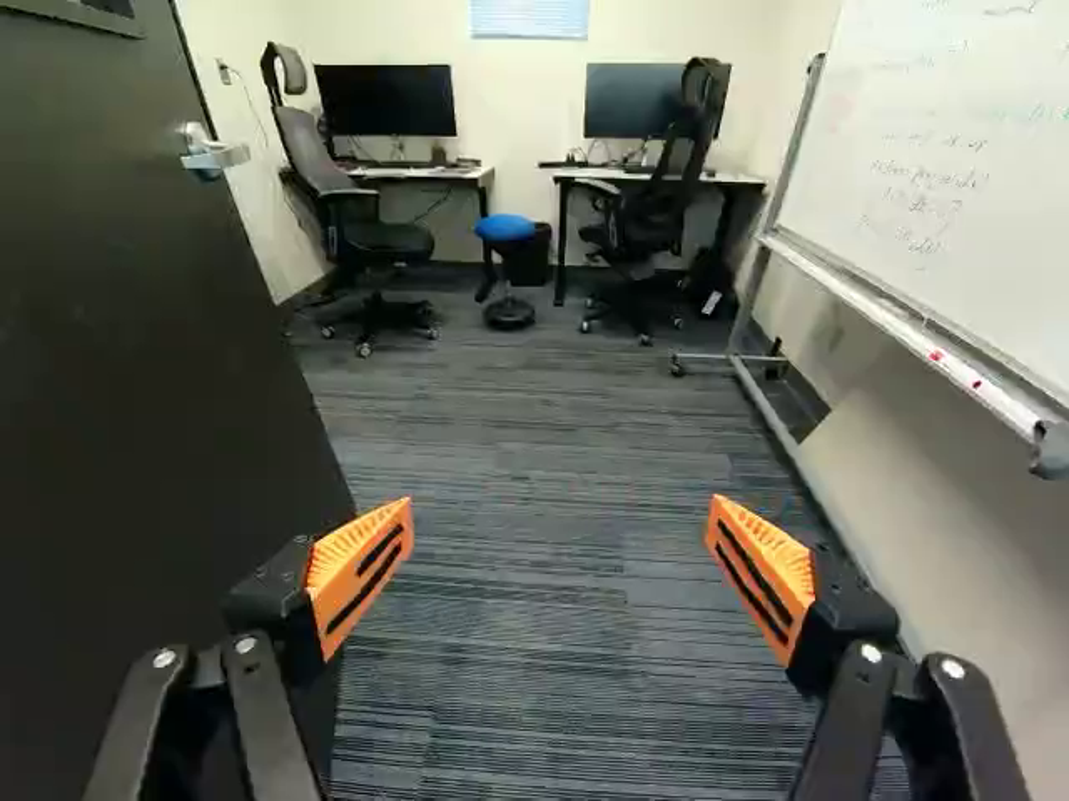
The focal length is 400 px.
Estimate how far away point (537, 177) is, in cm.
281.6
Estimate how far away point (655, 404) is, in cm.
182.8
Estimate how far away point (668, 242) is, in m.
2.123
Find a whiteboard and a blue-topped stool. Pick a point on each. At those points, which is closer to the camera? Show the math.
Whiteboard: pixel (929, 182), depth ~ 88.2 cm
Blue-topped stool: pixel (521, 241), depth ~ 212.7 cm
Comparison: 88.2 < 212.7
Answer: whiteboard
